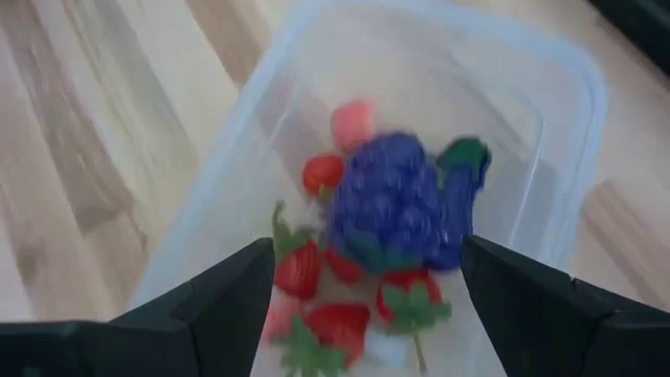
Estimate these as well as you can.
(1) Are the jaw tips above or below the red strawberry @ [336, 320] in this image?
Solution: above
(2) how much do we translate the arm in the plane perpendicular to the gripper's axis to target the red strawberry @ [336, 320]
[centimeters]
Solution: 1.0 cm left; 6.0 cm down
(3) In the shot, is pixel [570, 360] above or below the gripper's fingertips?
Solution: below
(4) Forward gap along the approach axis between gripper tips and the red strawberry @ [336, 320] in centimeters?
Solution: 3.5 cm
